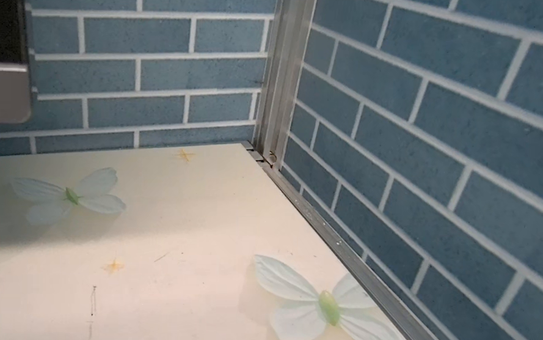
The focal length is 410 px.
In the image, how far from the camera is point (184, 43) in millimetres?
472

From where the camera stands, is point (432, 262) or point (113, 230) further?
point (432, 262)

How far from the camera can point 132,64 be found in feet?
1.482

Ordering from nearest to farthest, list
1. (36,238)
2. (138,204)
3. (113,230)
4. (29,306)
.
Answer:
(29,306) < (36,238) < (113,230) < (138,204)

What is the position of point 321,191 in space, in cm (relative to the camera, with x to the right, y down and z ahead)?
(5.1, 2.4, 50.4)

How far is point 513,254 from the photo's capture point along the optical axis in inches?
13.01

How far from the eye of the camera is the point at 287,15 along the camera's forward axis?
0.497 metres

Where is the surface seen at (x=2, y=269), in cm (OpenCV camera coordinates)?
(-20.1, 7.0, 26.6)

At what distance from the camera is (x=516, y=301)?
1.086 ft

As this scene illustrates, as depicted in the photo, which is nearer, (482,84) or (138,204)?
(482,84)

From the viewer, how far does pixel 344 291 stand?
1.127ft

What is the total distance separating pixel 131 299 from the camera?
0.276 meters

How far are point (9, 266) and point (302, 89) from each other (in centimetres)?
37.7

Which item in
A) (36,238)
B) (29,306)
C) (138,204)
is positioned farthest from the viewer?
(138,204)

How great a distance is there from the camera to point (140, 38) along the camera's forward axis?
0.444 m

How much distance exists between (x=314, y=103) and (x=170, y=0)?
19.4cm

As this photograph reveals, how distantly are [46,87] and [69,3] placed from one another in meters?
0.086

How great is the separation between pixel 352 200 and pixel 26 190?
333mm

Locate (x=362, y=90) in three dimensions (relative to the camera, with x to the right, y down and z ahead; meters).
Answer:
(0.080, -0.070, 0.444)

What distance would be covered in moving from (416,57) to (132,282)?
287 mm

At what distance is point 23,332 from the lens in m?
0.228

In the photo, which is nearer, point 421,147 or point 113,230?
point 113,230

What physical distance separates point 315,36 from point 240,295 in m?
0.302
